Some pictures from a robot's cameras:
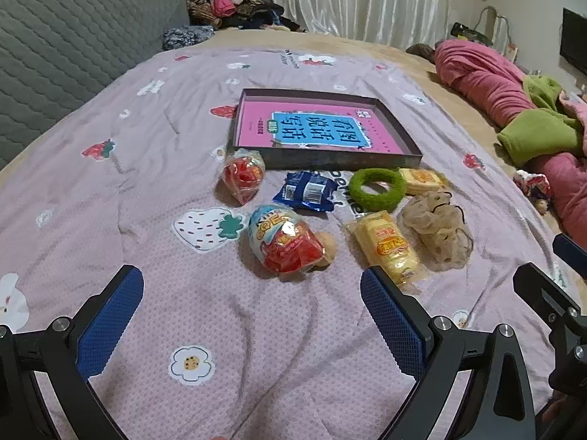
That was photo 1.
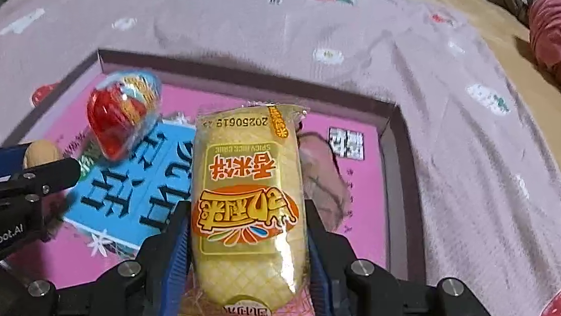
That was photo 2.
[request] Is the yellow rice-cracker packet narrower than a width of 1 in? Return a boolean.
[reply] False
